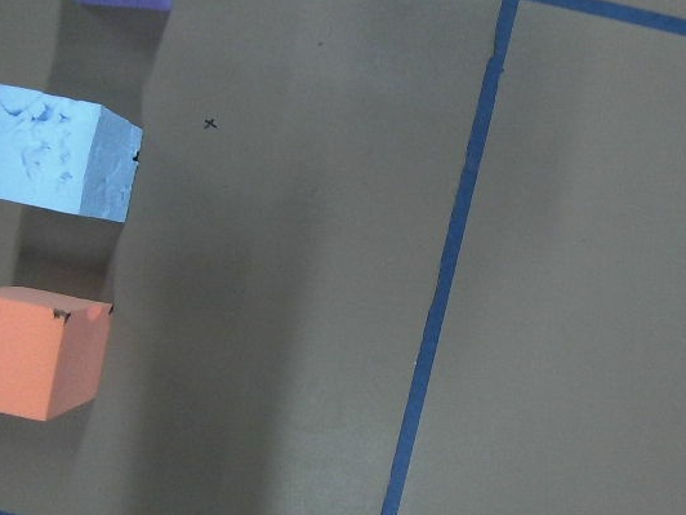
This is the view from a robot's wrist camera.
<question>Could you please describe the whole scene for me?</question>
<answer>A pale blue block and an orange block sit on a plain grey surface at the left, with a bit of something purple at the top edge. Strips of blue tape run across the surface, and a small dark x is marked on it. The right side is mostly empty.</answer>
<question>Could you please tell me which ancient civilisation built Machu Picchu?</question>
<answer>Machu Picchu was built by the Inca.</answer>
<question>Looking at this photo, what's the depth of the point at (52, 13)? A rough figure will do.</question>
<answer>377 mm</answer>
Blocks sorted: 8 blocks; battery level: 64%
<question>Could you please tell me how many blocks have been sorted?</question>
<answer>8 blocks</answer>
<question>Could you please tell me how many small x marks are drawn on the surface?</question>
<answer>Just one.</answer>
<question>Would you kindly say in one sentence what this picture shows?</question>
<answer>It shows colourful blocks on a grey surface marked with blue tape.</answer>
